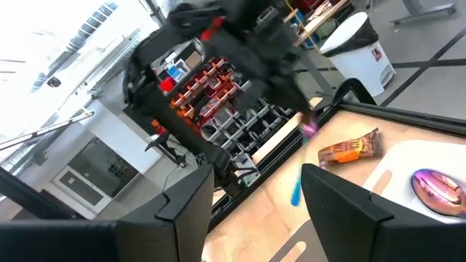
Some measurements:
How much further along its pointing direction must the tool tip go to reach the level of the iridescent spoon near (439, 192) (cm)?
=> Roughly 15.2 cm.
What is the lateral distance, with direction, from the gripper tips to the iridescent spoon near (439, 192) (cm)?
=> Right 24.8 cm.
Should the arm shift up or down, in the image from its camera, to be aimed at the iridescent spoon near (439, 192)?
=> Down.
